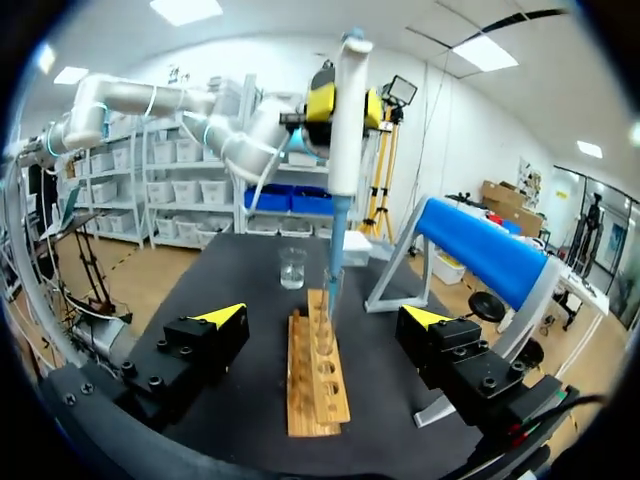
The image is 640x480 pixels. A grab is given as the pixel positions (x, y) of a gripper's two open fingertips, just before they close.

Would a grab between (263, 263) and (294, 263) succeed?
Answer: No

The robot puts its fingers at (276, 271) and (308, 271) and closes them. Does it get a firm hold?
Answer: Yes

